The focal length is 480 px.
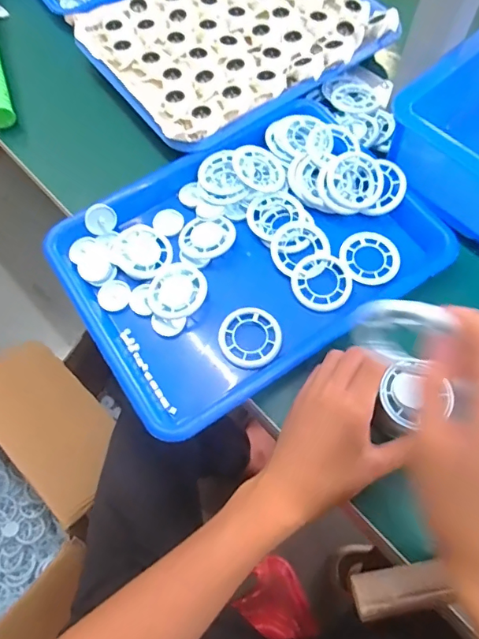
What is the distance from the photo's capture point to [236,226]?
19.14 inches

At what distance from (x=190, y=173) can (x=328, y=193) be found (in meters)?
0.148

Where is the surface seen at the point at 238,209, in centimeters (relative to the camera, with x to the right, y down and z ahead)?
(-0.1, -11.3, 49.6)

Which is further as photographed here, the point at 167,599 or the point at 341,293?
the point at 341,293

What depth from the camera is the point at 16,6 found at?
26.33 inches

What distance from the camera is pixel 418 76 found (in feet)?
1.499

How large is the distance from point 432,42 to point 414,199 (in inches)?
5.59

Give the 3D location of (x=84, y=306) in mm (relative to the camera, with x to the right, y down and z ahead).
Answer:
(-146, -12, 454)

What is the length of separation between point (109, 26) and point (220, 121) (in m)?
0.201

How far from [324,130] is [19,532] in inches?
36.68

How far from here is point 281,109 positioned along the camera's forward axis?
52.6 cm

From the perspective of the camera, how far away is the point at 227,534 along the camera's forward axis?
0.353 metres

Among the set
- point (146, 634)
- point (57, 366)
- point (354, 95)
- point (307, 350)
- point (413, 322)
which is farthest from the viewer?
point (57, 366)

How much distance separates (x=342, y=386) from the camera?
0.376m

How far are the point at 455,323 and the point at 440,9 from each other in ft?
1.099

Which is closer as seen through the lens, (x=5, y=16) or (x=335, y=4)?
(x=335, y=4)

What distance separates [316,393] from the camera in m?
0.388

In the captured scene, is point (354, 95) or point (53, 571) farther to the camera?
point (53, 571)

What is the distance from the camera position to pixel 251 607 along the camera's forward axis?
2.220ft

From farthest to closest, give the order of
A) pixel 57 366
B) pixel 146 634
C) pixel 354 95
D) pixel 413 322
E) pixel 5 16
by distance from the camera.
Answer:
pixel 57 366
pixel 5 16
pixel 354 95
pixel 146 634
pixel 413 322

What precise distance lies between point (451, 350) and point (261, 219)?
0.277 metres

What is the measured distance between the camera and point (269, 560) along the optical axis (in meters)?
1.010

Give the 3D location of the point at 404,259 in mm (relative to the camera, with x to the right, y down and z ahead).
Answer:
(162, -58, 472)
